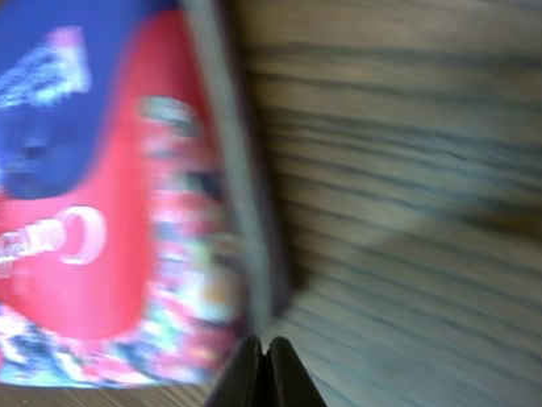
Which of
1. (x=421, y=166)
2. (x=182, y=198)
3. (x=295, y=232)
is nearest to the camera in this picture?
(x=182, y=198)

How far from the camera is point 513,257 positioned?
0.376 feet

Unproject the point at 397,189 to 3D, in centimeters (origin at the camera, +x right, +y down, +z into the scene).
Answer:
(3.7, -0.4, 12.7)

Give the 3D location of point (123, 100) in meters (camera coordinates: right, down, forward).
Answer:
(-0.036, -0.025, 0.102)

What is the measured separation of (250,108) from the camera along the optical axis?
146mm

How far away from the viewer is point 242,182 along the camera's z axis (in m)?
0.112

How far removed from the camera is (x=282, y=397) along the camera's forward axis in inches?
2.61

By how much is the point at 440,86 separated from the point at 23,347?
0.149 metres

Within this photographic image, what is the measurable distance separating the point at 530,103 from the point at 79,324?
5.19 inches

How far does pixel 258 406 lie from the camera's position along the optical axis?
0.234ft

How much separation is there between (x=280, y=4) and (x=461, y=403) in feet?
0.441

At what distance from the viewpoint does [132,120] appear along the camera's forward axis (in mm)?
102

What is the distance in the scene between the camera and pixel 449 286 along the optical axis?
12.4 centimetres

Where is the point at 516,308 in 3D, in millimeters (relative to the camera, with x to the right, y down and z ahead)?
(67, 29, 116)

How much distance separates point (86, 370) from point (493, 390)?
0.384ft

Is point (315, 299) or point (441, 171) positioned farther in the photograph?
point (315, 299)

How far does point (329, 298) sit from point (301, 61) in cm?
7.8

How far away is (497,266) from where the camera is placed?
11.7 cm

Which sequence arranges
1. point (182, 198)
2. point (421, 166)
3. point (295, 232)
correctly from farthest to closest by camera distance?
point (295, 232) > point (421, 166) > point (182, 198)

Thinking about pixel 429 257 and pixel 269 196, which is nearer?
pixel 429 257

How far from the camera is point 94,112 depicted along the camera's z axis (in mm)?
105

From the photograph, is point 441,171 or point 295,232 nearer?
point 441,171
